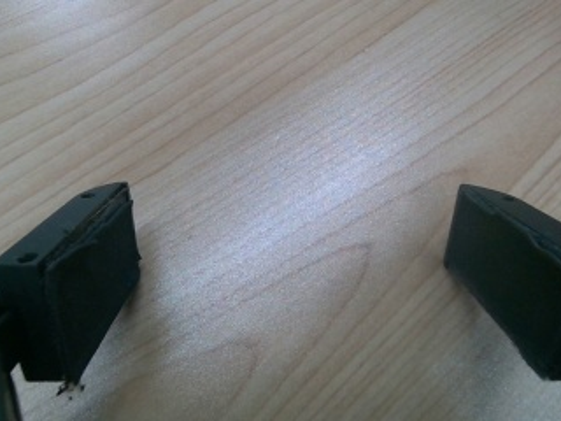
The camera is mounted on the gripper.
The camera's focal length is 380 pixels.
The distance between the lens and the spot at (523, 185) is 4.6 in.
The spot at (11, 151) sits 4.4 in from the camera.
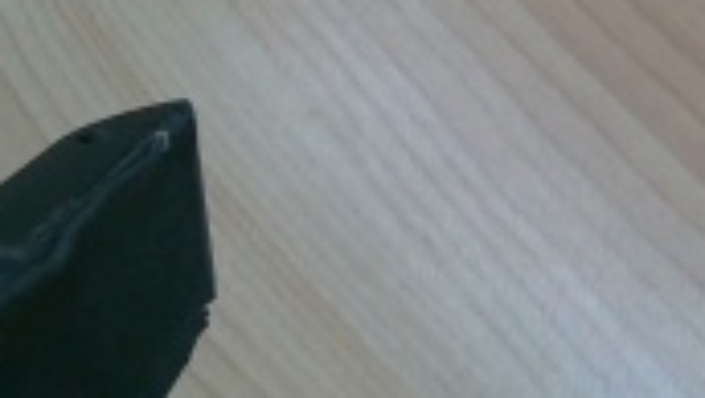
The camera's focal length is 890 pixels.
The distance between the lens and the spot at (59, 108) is 8.3 in.
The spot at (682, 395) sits 6.4 in from the camera.
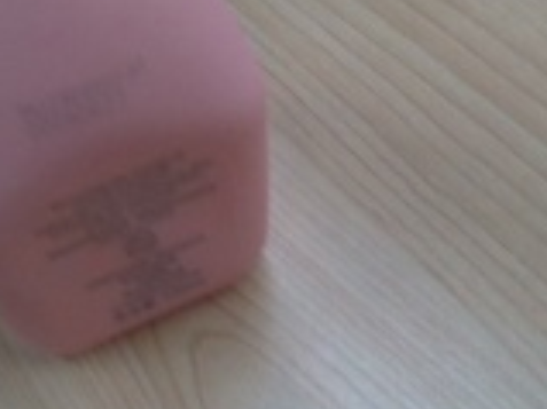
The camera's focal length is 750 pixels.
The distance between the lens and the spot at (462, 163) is 8.4 in.
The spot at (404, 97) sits 8.9 in from the camera.
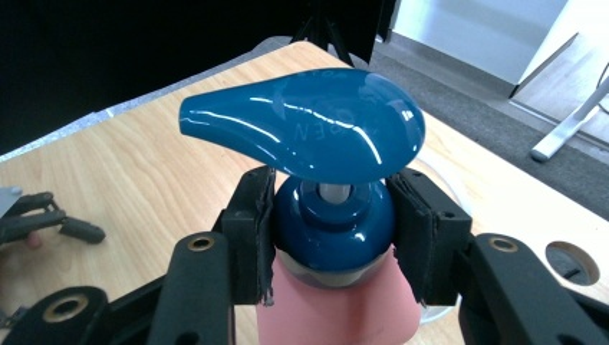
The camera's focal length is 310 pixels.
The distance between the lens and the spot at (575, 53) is 66.7 in.
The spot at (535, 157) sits 48.3 in from the camera.
